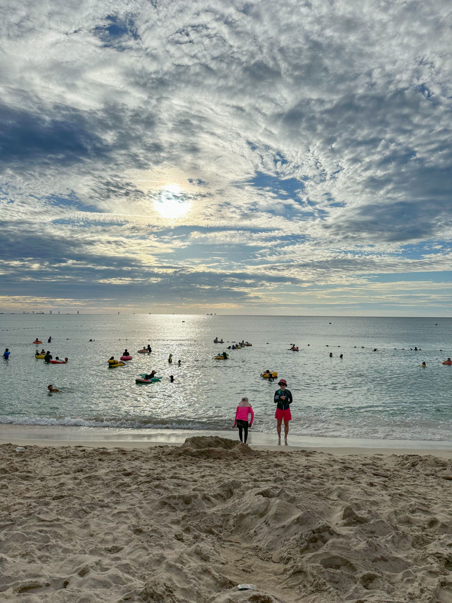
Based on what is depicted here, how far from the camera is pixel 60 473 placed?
9.37 meters

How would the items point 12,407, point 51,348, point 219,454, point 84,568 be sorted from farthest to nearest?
point 51,348 → point 12,407 → point 219,454 → point 84,568

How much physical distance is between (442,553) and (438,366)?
47859 millimetres

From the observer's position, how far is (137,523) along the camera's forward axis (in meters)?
6.57

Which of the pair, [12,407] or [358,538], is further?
[12,407]

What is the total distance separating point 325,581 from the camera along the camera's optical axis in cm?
495

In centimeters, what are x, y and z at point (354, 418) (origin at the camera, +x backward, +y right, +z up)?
(-2061, 766, -697)

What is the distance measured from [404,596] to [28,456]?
11201 millimetres

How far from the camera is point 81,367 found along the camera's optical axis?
137 ft

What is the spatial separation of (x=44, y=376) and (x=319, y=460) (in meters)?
32.1

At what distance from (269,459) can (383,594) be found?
6.71m

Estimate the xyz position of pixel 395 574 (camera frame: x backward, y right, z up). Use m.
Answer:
(-5.18, 2.53, -4.07)

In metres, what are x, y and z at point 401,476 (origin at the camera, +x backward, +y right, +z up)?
(-9.62, 4.86, -4.85)

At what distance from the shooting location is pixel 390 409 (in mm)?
23016

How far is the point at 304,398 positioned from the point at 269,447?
12420mm

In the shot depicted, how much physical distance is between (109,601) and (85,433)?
47.3 feet

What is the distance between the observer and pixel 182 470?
973 centimetres

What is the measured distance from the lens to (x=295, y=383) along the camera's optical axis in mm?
32594

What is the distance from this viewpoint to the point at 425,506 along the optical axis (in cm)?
737

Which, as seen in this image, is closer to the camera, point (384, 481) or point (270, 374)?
point (384, 481)

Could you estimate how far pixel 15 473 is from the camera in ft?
30.7

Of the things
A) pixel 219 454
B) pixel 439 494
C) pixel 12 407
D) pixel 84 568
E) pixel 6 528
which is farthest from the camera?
pixel 12 407

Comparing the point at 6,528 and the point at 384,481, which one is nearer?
the point at 6,528
